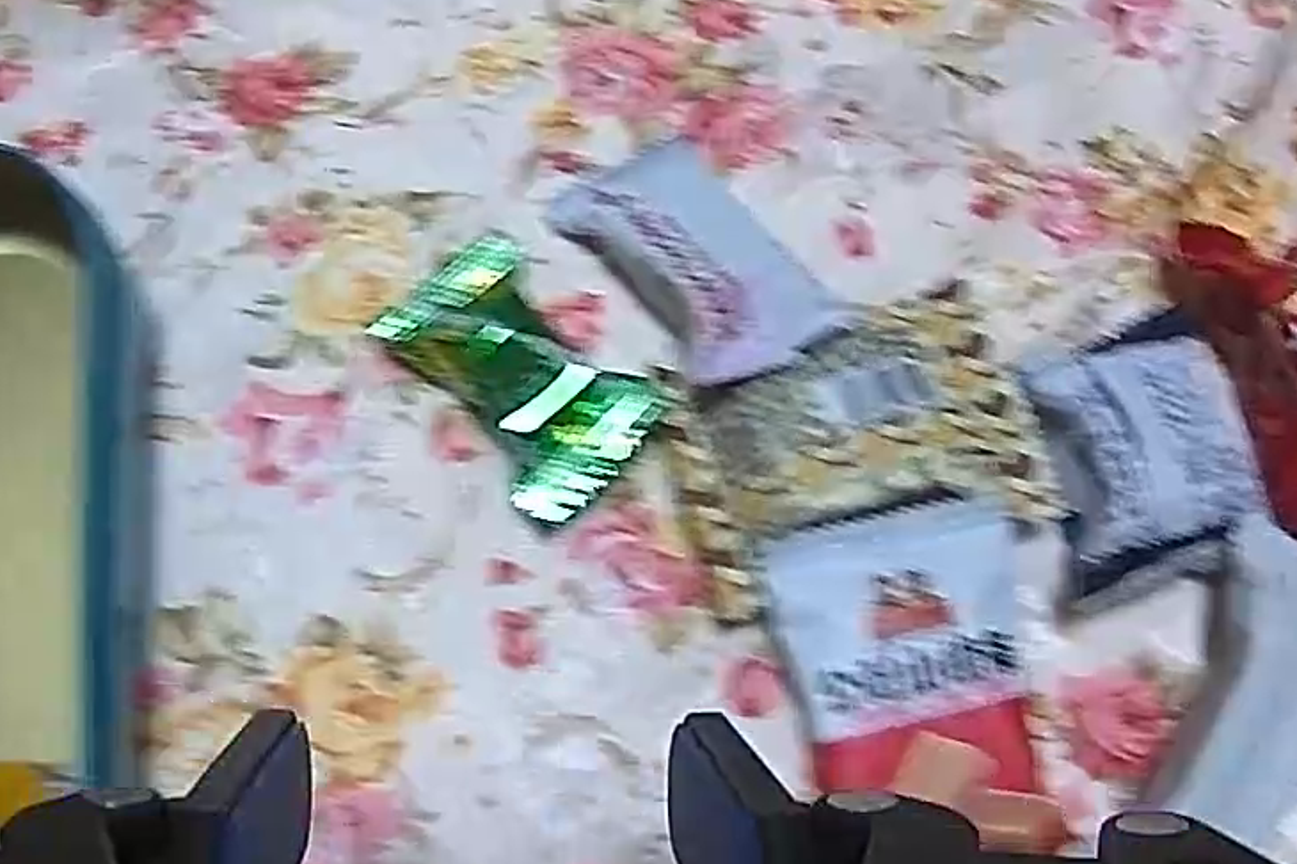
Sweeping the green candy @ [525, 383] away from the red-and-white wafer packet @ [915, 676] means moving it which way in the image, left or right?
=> left
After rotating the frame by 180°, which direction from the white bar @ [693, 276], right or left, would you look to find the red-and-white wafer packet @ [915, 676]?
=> left
